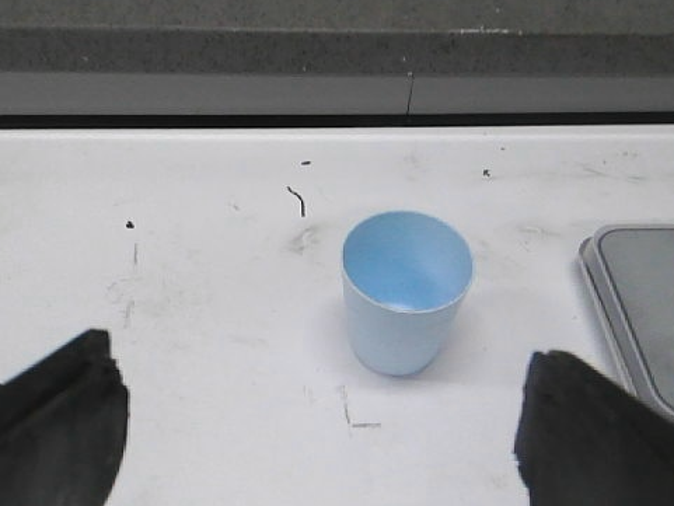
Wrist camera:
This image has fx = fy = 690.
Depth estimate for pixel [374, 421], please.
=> 0.410 meters.
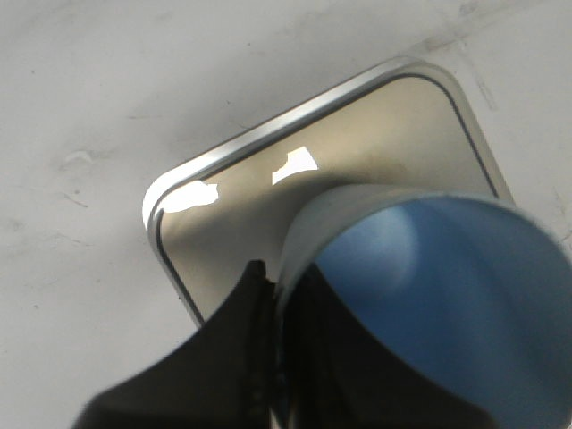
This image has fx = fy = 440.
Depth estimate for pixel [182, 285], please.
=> 0.176 meters.
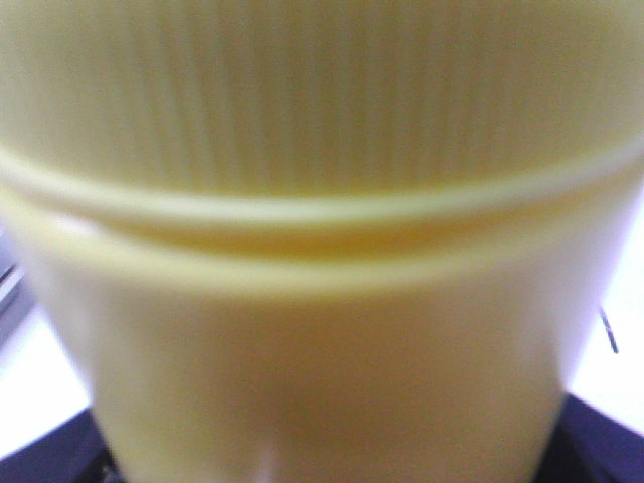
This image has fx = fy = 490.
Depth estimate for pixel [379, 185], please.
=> 0.126 meters.
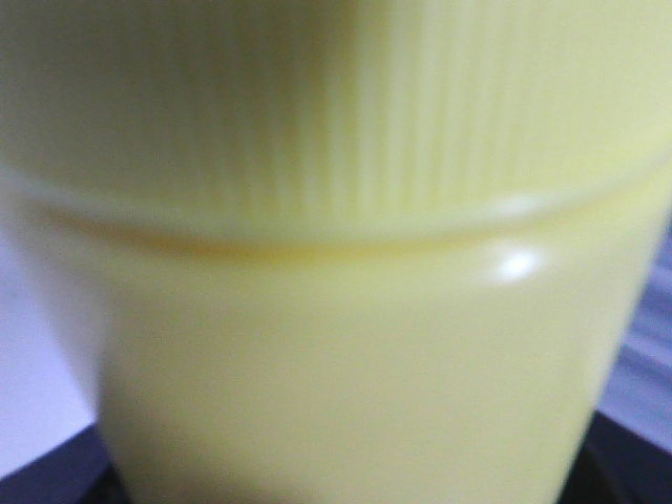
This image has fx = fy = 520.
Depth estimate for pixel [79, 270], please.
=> 0.050 meters.
